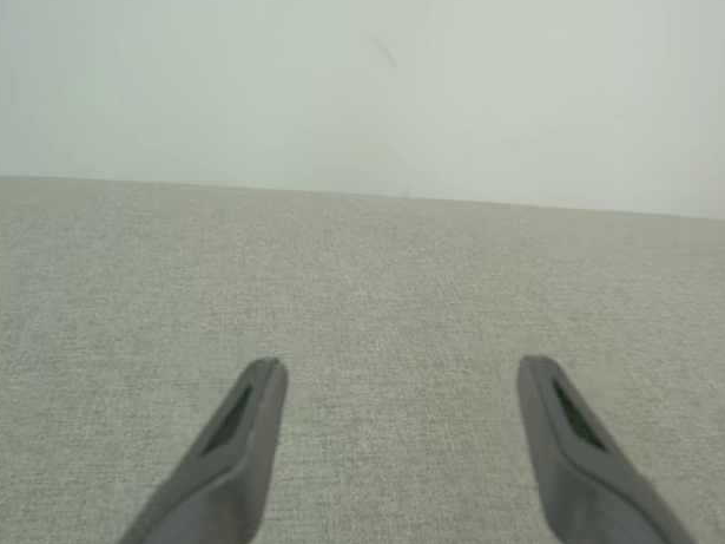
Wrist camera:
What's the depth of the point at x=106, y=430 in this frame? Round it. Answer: Around 0.22 m.
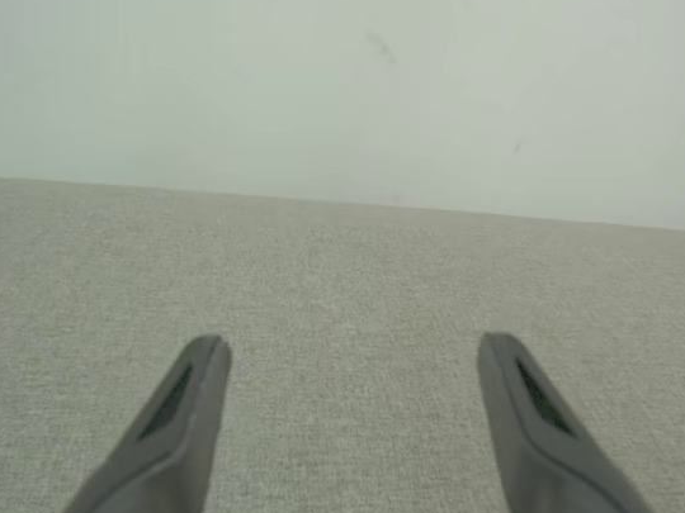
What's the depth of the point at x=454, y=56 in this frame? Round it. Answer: Around 0.61 m.
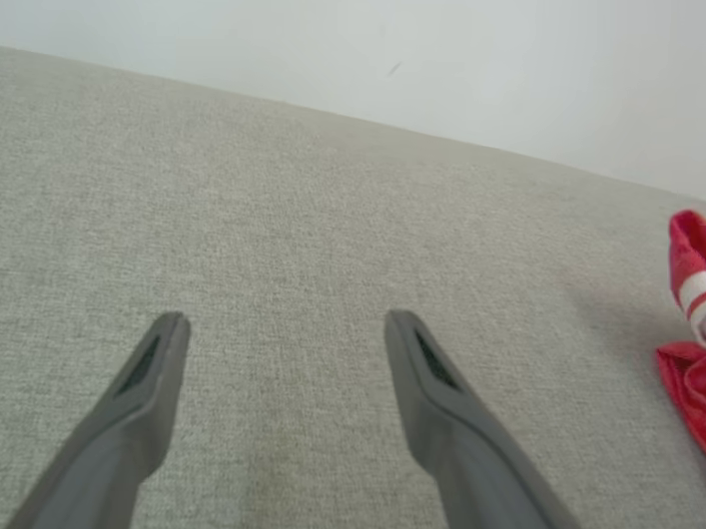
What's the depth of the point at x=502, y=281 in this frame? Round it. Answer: Around 0.26 m.
